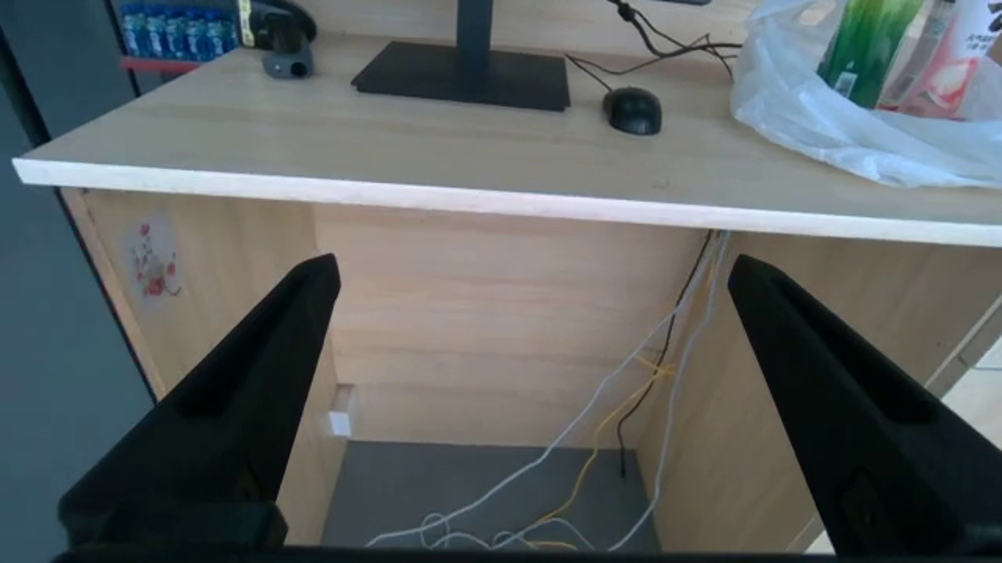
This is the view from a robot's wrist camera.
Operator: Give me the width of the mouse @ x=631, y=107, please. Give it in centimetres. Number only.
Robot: 5.1
